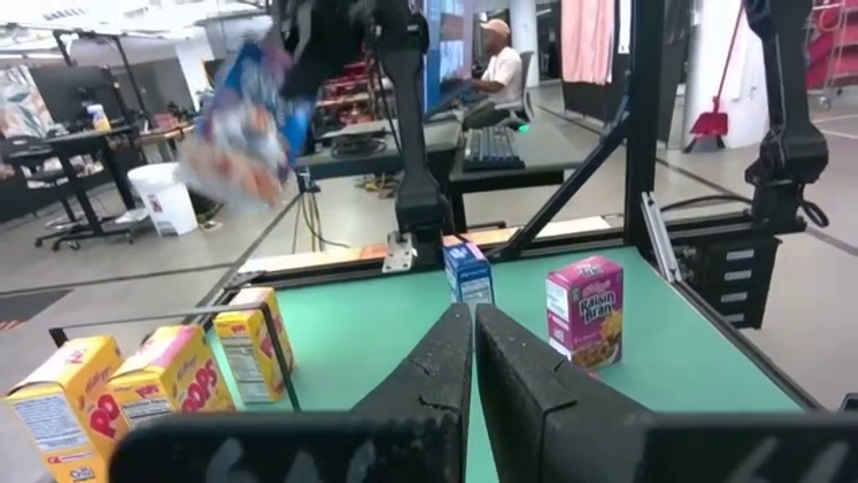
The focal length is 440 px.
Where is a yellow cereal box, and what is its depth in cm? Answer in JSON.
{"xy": [67, 409], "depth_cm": 33.0}
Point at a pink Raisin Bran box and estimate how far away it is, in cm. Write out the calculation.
Location: (585, 286)
Opposite edges: (547, 312), (621, 312)
Apparent span = 621 - 547 = 74 px
Physical span ≈ 8.2 cm
Depth = focal length × physical span / apparent span = 440 × 8.2 / 74 = 48.8 cm
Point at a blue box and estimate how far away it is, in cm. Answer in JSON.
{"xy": [469, 269], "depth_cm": 51.9}
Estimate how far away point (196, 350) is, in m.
0.38
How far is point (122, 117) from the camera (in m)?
3.95
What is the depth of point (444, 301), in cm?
67.8
